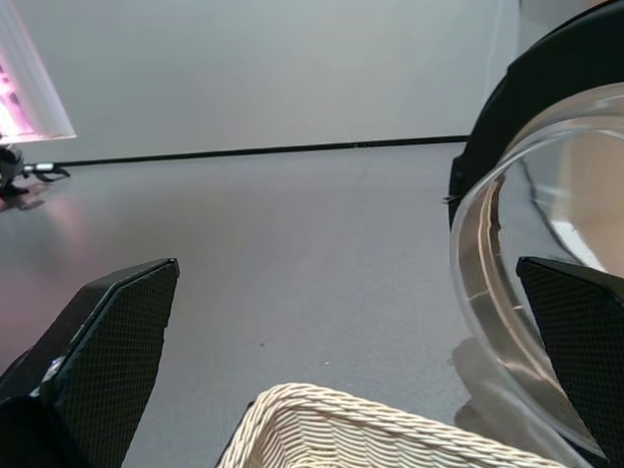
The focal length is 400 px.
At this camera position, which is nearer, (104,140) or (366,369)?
(366,369)

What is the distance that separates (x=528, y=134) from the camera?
33.5 cm

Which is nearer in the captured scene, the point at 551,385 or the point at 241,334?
the point at 551,385

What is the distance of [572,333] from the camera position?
0.08 metres

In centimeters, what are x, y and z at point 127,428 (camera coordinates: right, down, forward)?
(-3.6, 3.8, 7.8)

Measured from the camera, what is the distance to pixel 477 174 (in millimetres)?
423

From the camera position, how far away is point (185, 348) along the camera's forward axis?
37.19 inches

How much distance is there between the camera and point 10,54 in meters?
1.99

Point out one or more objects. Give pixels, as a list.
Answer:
- glass door [481, 264]

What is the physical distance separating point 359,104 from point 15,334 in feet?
4.84

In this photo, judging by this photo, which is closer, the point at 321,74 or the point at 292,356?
the point at 292,356

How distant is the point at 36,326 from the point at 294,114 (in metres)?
1.30

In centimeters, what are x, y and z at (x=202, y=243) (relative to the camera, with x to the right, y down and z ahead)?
(-37.3, 3.1, 135.5)

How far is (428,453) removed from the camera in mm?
263

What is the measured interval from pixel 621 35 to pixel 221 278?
1.05 meters

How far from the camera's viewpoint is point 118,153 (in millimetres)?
2246

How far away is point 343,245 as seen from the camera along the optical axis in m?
1.20

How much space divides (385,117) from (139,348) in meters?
1.77
